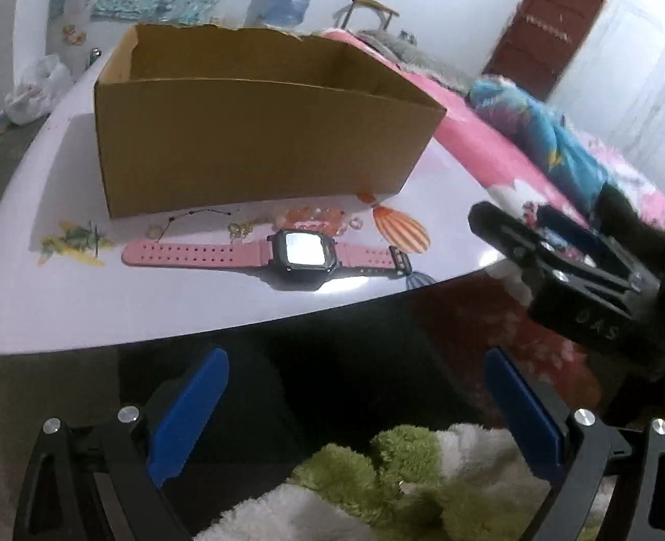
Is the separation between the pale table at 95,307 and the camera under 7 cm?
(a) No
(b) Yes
a
